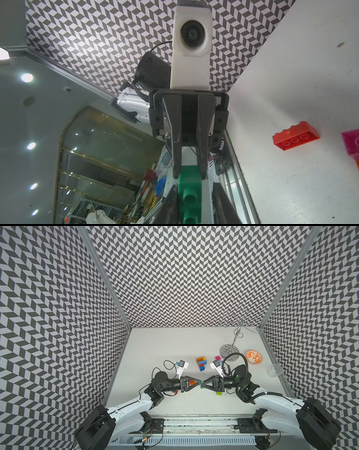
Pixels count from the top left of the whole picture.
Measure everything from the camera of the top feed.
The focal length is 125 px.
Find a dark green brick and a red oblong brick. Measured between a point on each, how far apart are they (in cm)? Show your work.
Dark green brick: at (189, 181), depth ≈ 8.0 cm
Red oblong brick: at (296, 138), depth ≈ 22.3 cm
Offset in the image plane ≈ 19.2 cm
Depth offset = 22.3 − 8.0 = 14.3 cm
Total distance = √(offset in the image plane² + depth offset²) = √(19.2² + 14.3²) = 23.9 cm
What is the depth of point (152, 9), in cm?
48.4
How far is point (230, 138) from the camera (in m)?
0.403
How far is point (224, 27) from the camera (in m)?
0.521
